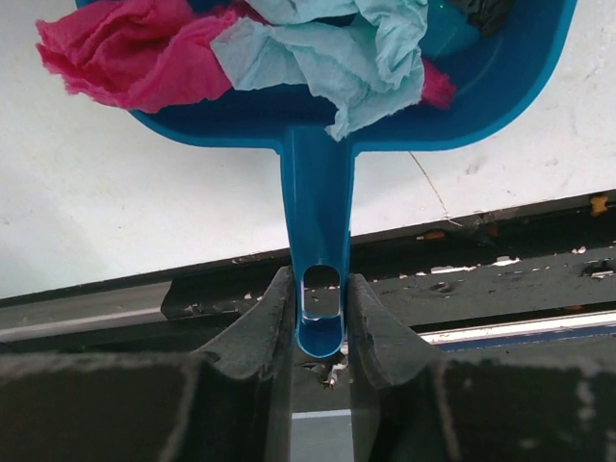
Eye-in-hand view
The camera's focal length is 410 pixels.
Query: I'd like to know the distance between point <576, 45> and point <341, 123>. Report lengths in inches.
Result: 3.2 in
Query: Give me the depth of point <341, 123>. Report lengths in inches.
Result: 4.3 in
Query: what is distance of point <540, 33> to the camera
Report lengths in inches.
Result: 3.9 in
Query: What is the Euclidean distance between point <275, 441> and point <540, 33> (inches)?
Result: 4.6 in
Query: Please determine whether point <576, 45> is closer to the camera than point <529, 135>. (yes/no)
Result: yes
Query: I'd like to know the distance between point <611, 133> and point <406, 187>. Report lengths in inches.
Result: 2.9 in
